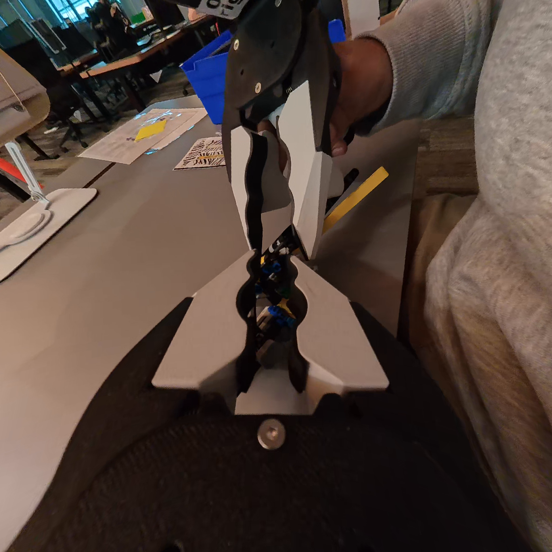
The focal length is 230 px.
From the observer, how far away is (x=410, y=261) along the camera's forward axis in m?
0.206

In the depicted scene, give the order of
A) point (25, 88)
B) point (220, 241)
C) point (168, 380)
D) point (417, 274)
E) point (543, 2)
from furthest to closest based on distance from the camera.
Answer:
point (25, 88) > point (220, 241) > point (417, 274) > point (543, 2) > point (168, 380)

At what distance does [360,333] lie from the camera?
0.079 m

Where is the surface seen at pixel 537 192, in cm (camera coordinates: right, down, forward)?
(11.1, -3.5, 9.8)

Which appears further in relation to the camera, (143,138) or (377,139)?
(143,138)

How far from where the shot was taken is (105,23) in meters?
1.692

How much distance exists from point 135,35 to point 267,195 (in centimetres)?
275.3

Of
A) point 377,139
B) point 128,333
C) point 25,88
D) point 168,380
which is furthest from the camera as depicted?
point 25,88

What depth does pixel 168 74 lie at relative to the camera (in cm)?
441.3

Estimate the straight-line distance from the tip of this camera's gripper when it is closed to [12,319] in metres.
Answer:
0.357

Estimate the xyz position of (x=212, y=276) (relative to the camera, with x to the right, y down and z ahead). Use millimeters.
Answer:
(-66, 0, 243)

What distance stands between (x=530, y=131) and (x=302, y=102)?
0.110 m

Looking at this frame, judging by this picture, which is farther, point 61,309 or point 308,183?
point 61,309

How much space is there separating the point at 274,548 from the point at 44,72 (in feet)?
15.165

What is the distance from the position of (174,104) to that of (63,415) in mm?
774

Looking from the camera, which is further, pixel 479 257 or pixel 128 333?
pixel 128 333

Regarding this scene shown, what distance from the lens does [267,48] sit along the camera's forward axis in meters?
0.143

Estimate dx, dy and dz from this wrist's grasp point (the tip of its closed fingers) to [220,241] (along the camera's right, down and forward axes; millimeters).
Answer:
(-64, -25, 118)

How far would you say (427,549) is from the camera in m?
0.037

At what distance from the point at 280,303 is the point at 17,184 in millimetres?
2363

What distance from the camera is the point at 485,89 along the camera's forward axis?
13.7cm

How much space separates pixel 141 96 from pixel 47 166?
1987 millimetres

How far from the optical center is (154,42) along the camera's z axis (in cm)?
187.2

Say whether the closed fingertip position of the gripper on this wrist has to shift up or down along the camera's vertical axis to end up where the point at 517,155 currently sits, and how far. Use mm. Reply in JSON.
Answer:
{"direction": "up", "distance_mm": 42}

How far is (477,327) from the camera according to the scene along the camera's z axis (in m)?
0.123

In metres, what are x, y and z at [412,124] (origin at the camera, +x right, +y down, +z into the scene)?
(0.183, -0.202, 0.309)

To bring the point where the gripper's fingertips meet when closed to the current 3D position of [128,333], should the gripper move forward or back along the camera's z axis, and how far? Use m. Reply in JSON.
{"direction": "forward", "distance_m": 0.075}
